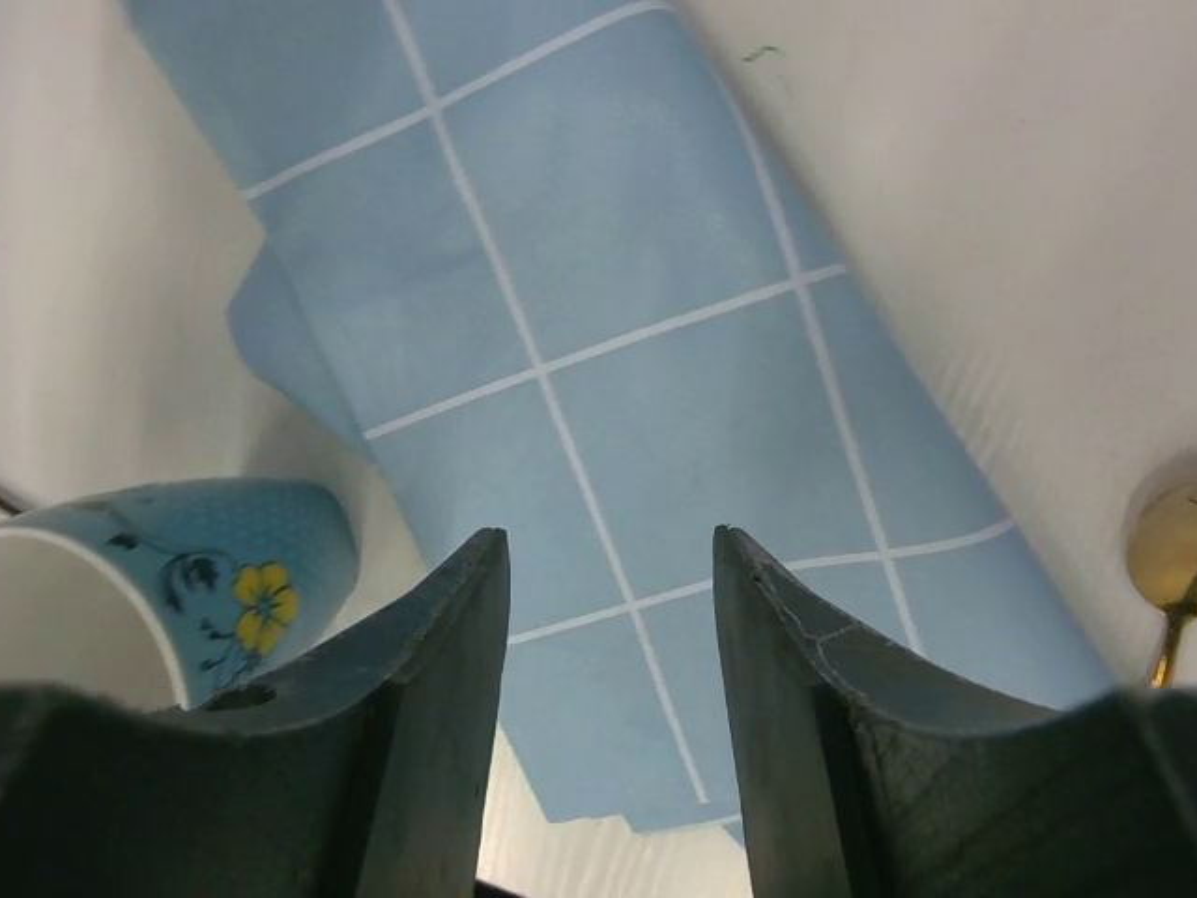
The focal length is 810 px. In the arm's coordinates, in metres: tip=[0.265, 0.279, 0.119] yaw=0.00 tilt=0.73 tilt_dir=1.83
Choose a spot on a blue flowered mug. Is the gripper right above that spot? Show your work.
Blue flowered mug: at (139, 593)
Going straight down, the gripper lands at: (689, 442)
Gap right in the image ≈ -0.115 m
Gap up in the image ≈ -0.023 m
Image right, in the arm's axes = (cos(yaw), sin(yaw)) = (cos(0.00), sin(0.00)) = (1.000, 0.000)
Image up, in the arm's axes = (-sin(yaw), cos(yaw)) = (0.000, 1.000)
Move = gap right * image right + gap up * image up = -0.115 * (1.000, 0.000) + (-0.023) * (0.000, 1.000) = (-0.115, -0.023) m
Target = tip + move = (0.265, 0.279) + (-0.115, -0.023) = (0.150, 0.256) m
Distance to move = sqrt((-0.115)^2 + (-0.023)^2) = 0.117 m
Lined up (within 0.02 m)? 0.117 >= 0.02, so no
